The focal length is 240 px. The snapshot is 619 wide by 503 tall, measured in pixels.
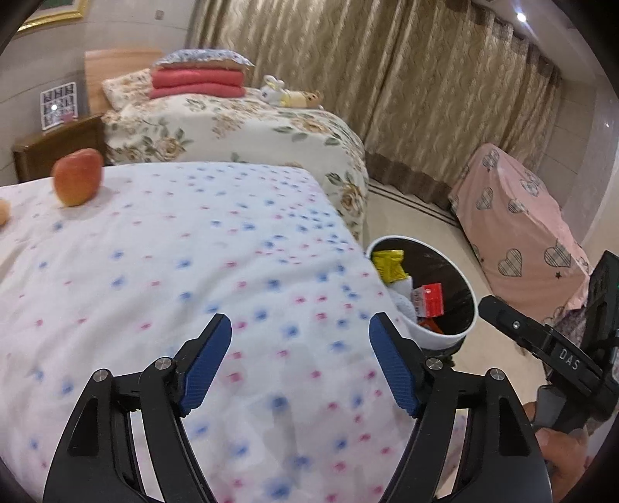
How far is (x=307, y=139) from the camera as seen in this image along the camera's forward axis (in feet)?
2.794

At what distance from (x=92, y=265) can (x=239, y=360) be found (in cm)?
18.0

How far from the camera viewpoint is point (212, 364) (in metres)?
0.084

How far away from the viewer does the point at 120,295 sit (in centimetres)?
16.5

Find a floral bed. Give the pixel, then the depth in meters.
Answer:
(240, 128), 0.860 meters

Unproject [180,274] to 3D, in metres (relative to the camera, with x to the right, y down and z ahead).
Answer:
(-0.108, 0.019, 0.200)

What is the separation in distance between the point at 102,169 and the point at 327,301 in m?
0.367

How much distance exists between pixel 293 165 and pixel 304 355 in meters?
0.824

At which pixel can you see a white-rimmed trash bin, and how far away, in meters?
(430, 339), 0.234 meters

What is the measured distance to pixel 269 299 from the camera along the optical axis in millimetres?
206

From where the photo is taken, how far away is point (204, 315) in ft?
0.580

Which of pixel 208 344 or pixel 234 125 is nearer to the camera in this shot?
pixel 208 344

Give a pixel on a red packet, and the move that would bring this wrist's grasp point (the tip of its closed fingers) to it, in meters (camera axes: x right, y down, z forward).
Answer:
[430, 298], offset (0.191, 0.029, 0.173)

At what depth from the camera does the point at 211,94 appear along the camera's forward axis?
1030mm

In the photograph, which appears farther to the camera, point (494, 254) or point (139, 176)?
point (494, 254)

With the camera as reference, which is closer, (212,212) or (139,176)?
(212,212)

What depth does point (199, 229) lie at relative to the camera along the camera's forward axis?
254 millimetres

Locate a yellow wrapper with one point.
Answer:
[391,263]

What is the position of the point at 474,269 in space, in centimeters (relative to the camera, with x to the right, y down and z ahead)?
(120.8, 10.7, 131.1)

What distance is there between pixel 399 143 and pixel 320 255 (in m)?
1.944

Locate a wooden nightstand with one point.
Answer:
(58, 147)

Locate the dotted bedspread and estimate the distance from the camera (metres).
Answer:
(174,279), 0.194 metres

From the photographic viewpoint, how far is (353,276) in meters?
0.251
